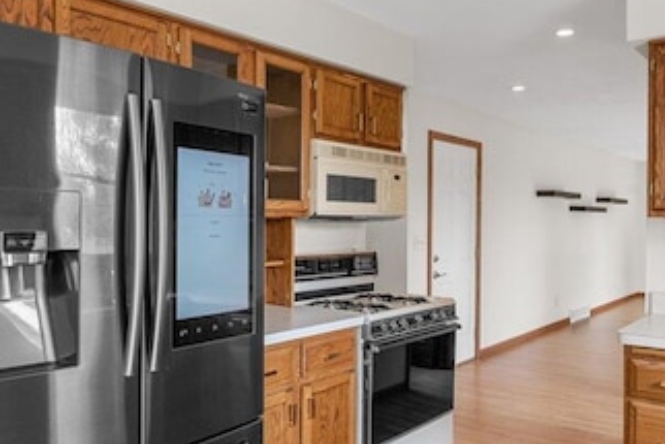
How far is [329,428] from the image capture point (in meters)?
2.82

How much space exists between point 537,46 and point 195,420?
3.06 m

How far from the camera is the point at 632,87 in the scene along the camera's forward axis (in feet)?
15.7

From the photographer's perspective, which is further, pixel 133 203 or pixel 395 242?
pixel 395 242

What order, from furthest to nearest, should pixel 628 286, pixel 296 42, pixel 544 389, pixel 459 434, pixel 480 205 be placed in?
pixel 628 286, pixel 480 205, pixel 544 389, pixel 459 434, pixel 296 42

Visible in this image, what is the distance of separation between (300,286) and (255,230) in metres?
1.68

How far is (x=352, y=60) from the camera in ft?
11.1

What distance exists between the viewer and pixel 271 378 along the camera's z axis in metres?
2.51

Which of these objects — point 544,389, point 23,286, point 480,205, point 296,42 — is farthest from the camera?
point 480,205

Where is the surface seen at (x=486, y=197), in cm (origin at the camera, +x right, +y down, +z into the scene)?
(153, -24, 610)

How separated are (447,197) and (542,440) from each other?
2380mm

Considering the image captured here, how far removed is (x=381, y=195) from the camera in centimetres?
355

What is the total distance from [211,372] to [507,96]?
4154 mm

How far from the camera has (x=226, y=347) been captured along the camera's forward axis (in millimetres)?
1978

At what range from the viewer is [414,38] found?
150 inches

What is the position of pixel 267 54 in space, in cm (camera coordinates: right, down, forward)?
(-29, -78, 300)

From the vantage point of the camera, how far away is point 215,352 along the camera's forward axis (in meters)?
1.94

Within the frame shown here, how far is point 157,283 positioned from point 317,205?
1.51m

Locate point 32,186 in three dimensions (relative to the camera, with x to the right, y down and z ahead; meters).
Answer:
(-0.69, -0.08, 1.55)

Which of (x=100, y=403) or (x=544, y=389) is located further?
(x=544, y=389)

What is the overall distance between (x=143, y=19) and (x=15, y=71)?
1.08m

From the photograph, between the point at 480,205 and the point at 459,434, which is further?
the point at 480,205

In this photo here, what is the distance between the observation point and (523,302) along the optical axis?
673cm
